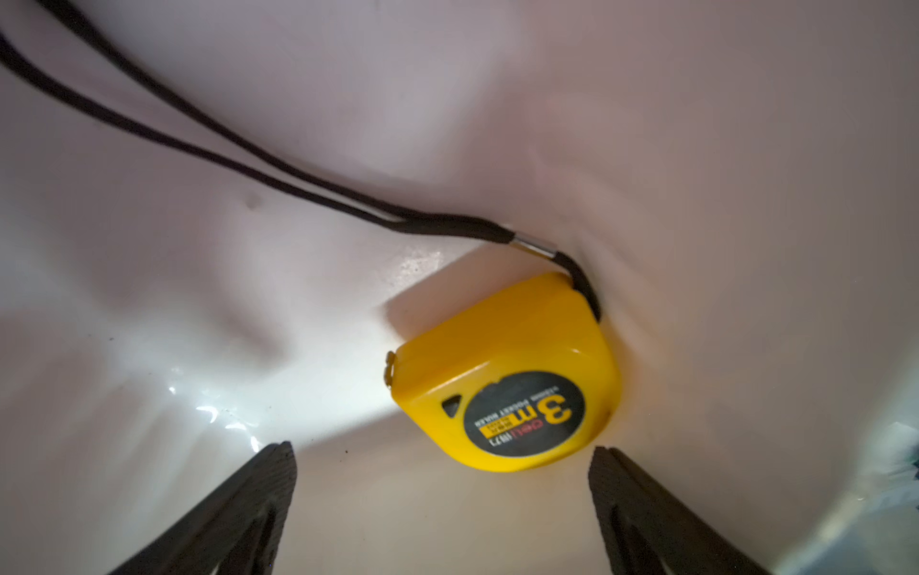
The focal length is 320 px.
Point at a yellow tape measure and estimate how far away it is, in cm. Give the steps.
Pixel: (505, 382)
Edges: (423, 430), (603, 337)
Apparent size = √((603 - 423)² + (430 - 337)²) = 203 px
Actual size ≈ 6.0 cm
Depth = focal length × actual size / apparent size = 320 × 6.0 / 203 = 9.5 cm
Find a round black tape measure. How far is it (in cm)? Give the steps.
Pixel: (524, 412)
Edges: (465, 429), (584, 399)
Apparent size = √((584 - 465)² + (429 - 399)²) = 123 px
Actual size ≈ 3.7 cm
Depth = focal length × actual size / apparent size = 320 × 3.7 / 123 = 9.6 cm
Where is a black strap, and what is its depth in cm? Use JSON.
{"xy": [407, 220], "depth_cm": 8.4}
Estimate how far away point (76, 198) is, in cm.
7.5
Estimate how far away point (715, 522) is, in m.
0.095
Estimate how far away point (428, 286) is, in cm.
9.6
